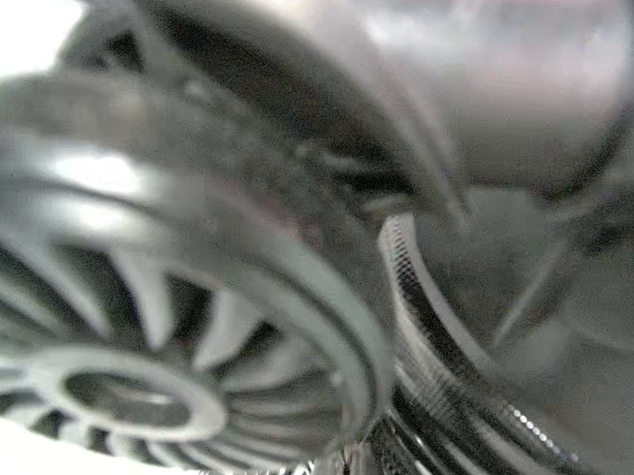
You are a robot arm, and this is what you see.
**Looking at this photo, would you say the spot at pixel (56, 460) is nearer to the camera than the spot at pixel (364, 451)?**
no

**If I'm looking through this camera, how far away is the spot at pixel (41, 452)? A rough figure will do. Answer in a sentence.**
Along the camera's viewing axis, the spot at pixel (41, 452) is 20 cm out.

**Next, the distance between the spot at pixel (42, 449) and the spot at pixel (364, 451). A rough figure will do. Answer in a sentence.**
The estimated distance from the spot at pixel (364, 451) to the spot at pixel (42, 449) is 19 cm.

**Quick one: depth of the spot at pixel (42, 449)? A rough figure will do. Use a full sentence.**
The camera's distance to the spot at pixel (42, 449) comes out to 20 cm.

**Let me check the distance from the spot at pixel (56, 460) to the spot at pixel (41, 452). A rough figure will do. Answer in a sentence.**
Between the spot at pixel (56, 460) and the spot at pixel (41, 452), the distance is 1 cm.

